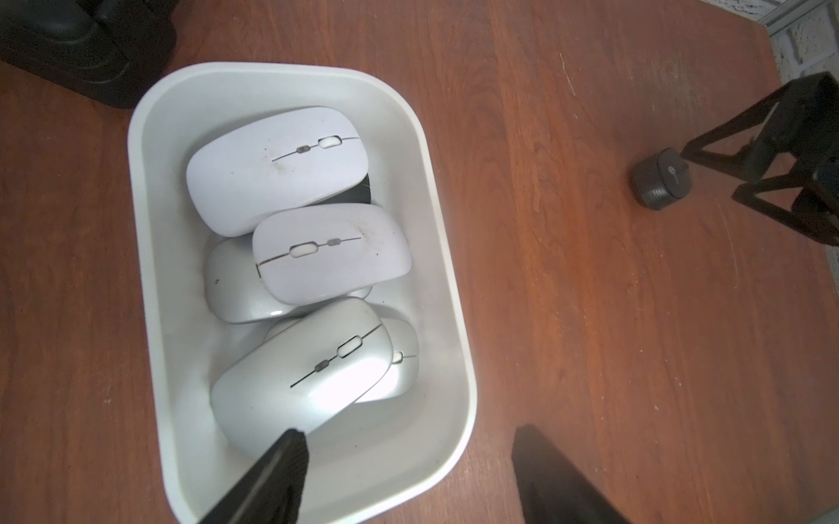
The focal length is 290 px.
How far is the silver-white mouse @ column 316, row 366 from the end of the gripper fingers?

About 9.7 centimetres.

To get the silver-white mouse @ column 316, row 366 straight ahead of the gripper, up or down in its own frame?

Down.

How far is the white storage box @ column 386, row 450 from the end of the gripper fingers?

About 12.5 centimetres.

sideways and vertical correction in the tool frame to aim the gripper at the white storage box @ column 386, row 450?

Left: 1.8 centimetres / down: 10.5 centimetres.

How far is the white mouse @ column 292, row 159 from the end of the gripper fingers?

About 16.2 centimetres.

